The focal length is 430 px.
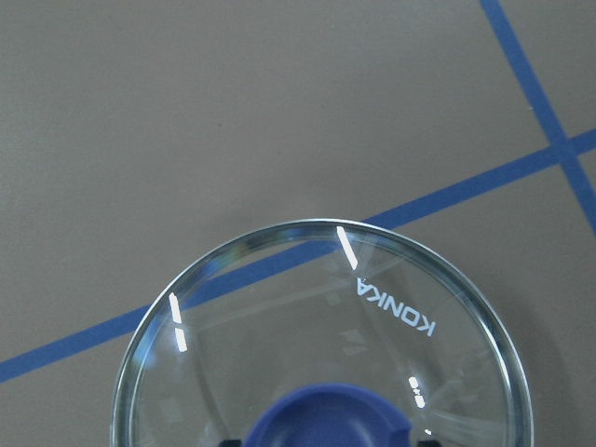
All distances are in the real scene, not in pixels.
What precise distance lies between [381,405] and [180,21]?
0.228 m

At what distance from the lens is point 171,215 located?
23.5 centimetres

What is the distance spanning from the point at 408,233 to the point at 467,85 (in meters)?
0.088

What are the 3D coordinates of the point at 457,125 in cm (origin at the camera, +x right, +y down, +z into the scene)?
(8.6, -5.4, 23.3)

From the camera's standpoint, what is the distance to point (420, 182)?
0.230 meters

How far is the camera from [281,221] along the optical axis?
0.761 feet

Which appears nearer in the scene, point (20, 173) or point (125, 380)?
point (125, 380)

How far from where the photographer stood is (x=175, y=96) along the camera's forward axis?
242mm

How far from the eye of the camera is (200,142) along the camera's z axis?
0.239 m

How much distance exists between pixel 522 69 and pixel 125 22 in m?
0.225

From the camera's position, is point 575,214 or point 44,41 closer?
point 575,214

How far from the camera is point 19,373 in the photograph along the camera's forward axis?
0.752ft

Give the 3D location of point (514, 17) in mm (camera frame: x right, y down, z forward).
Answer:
(120, -115, 238)

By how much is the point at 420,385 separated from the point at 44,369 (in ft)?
0.643

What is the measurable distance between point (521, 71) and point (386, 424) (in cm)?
19.5

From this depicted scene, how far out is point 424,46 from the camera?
0.239 metres

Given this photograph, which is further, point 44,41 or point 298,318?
point 44,41

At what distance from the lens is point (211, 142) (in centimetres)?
23.8

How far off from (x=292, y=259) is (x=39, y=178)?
14.9 cm

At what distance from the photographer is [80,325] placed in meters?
0.231

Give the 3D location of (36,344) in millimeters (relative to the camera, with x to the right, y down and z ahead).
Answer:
(-140, 64, 231)
